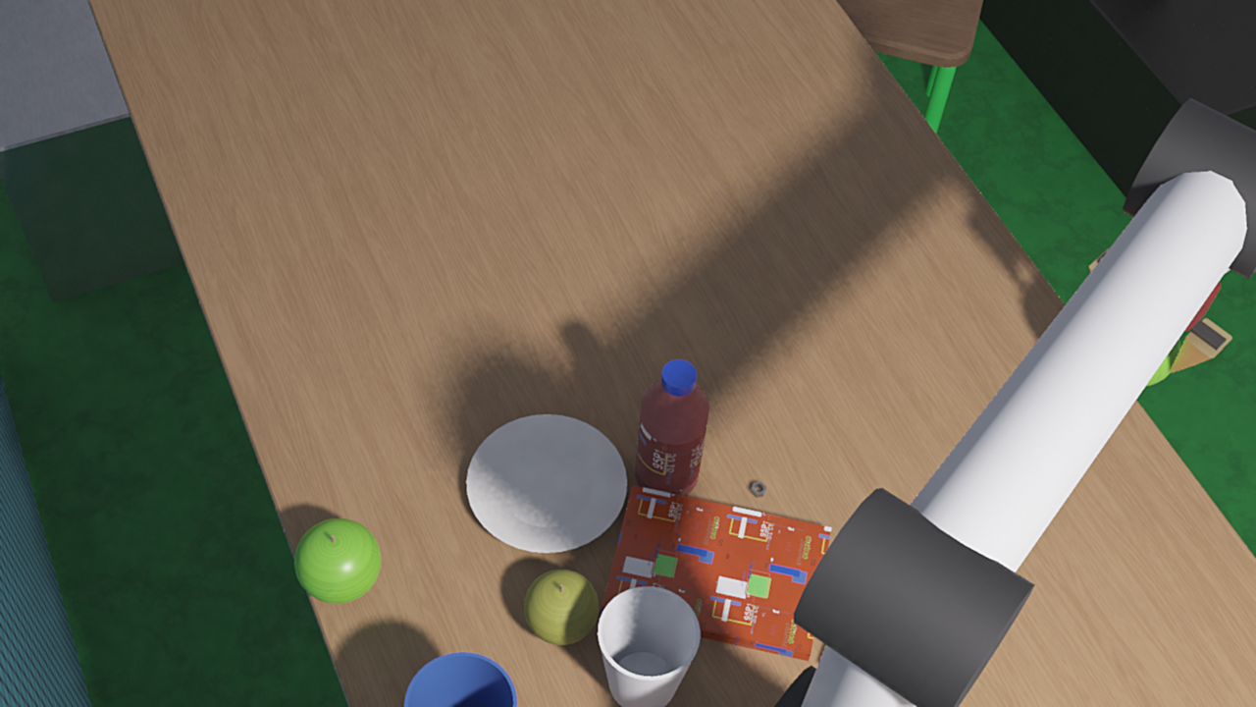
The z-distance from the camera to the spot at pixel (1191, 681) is 139 cm.
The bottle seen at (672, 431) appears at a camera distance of 138 cm.
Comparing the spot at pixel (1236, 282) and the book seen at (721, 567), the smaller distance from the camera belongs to the book seen at (721, 567).
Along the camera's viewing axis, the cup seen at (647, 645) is 137 cm out.
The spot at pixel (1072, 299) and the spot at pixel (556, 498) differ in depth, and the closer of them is the spot at pixel (1072, 299).
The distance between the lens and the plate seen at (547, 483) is 147 cm.
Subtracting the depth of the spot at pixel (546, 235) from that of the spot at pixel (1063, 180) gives 129 cm.
